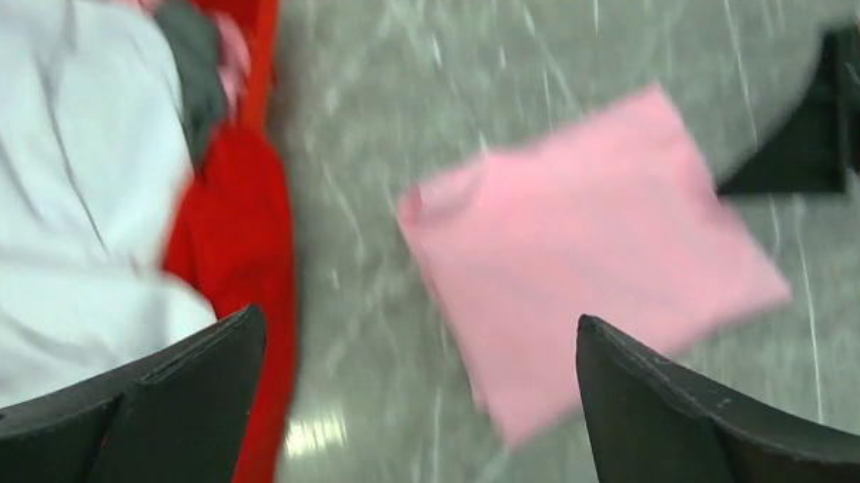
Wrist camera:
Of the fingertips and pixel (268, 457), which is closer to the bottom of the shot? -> pixel (268, 457)
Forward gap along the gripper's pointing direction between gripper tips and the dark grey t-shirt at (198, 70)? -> approx. 24.1 centimeters
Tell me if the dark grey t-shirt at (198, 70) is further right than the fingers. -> nope
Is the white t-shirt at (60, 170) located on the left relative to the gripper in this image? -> yep
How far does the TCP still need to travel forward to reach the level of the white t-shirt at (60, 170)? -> approx. 15.6 centimeters
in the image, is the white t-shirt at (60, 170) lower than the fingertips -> nope
